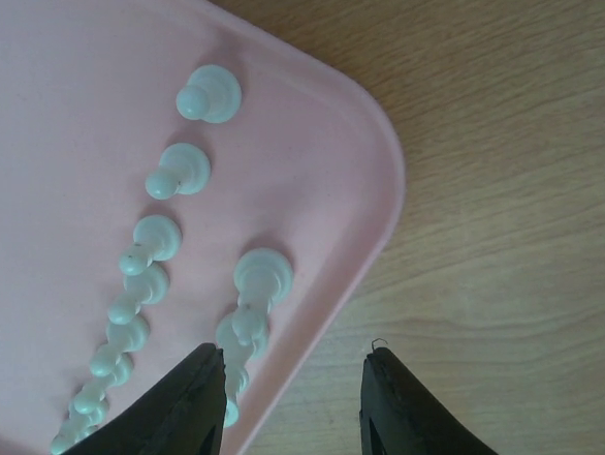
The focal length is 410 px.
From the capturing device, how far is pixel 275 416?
0.547ft

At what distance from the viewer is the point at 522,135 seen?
11.7cm

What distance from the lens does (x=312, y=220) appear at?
13.0cm

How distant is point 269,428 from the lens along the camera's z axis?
0.170 m

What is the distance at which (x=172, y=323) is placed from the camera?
150 millimetres

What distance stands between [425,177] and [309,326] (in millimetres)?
63

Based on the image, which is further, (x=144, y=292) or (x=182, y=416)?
(x=144, y=292)

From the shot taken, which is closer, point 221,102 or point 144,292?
point 221,102

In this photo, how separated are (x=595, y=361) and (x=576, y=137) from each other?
82 mm

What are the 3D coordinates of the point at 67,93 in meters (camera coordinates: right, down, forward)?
(-0.072, -0.041, 0.121)

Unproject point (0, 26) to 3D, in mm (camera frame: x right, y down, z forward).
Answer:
(-89, -59, 116)

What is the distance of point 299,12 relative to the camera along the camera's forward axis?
11.0 centimetres

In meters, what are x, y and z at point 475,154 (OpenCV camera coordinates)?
(0.051, -0.022, 0.120)

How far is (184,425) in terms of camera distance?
67 mm

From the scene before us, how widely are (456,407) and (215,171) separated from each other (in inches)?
5.00

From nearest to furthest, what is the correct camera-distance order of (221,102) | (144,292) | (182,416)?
(182,416), (221,102), (144,292)

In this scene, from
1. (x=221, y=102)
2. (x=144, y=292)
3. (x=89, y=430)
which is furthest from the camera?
(x=89, y=430)

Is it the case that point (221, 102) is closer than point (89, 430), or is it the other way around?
point (221, 102)

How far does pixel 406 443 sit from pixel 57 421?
17.6cm

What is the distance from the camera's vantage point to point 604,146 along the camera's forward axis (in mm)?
116

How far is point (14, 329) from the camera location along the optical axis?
15.9cm

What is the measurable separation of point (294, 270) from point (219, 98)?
2.38 inches

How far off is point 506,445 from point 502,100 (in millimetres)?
133
